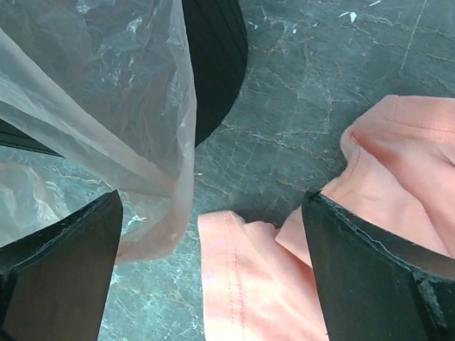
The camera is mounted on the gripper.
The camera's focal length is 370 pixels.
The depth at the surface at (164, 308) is 27.4 centimeters.
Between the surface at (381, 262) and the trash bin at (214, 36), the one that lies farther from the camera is the trash bin at (214, 36).
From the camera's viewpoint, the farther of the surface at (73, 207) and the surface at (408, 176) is the surface at (73, 207).
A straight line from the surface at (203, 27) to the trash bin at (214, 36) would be 1.6 centimeters long.
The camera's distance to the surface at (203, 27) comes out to 20.4 centimeters.
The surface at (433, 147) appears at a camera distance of 22.8 centimeters.
